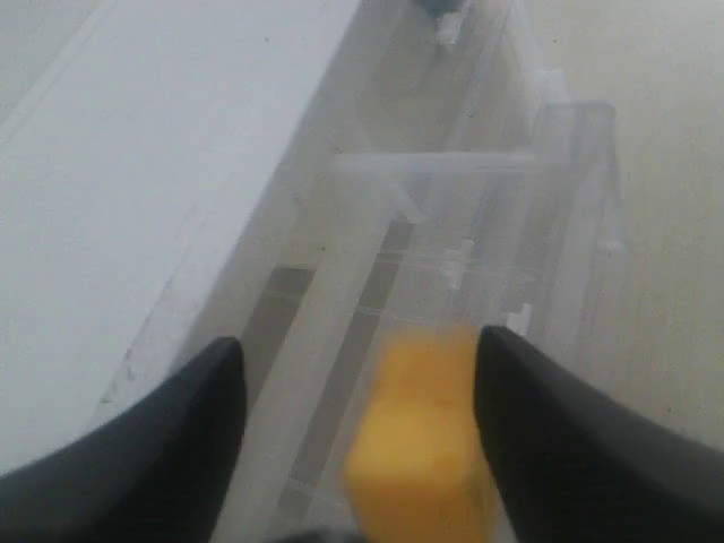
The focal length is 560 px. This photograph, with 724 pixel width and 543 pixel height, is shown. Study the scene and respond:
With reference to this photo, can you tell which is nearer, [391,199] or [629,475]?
[629,475]

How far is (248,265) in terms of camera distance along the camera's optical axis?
0.535ft

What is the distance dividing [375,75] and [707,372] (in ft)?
0.77

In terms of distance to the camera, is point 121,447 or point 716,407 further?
point 716,407

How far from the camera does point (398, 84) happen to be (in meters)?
0.24

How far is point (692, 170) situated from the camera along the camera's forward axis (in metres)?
0.36

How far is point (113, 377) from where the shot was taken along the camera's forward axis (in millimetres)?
145

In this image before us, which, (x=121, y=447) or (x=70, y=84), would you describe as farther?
(x=70, y=84)

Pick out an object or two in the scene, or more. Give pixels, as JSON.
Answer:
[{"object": "yellow sponge", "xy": [417, 445]}]

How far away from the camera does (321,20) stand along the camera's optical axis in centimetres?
21.7

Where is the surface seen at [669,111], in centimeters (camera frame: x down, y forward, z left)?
(-9.5, 39.5, -21.7)

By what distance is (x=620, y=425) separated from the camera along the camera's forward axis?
0.08 meters

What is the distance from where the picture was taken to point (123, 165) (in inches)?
9.35

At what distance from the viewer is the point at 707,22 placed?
16.59 inches

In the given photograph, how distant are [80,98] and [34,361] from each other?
0.17m

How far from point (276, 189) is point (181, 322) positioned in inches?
1.97

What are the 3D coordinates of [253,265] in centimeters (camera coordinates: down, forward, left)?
(0.6, 16.5, 3.1)

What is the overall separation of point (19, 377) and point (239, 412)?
0.390 ft
